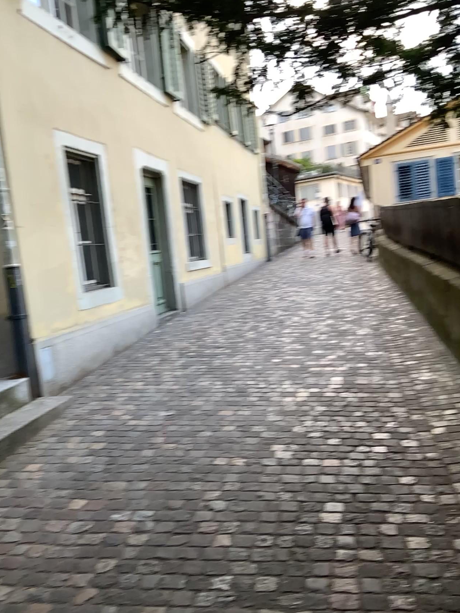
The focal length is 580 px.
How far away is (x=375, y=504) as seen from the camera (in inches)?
112

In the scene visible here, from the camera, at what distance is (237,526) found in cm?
274

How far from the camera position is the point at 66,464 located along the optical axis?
3.54 m

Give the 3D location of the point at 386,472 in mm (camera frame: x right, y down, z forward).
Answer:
(849, 898, 3158)

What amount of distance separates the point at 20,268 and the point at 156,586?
3.08 meters

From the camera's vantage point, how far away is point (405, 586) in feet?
7.34

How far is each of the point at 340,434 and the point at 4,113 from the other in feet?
11.9

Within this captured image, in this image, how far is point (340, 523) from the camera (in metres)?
2.70

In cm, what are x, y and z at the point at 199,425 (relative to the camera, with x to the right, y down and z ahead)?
(-21, 83, 402)

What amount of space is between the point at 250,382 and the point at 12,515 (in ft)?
7.86

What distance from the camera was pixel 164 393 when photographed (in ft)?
15.7

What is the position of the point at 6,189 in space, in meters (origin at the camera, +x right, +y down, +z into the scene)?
(-1.77, -0.93, 4.58)

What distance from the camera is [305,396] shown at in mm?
4475

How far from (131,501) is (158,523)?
11.2 inches

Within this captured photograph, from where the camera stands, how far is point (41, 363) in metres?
4.83

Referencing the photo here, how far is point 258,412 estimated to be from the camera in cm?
421
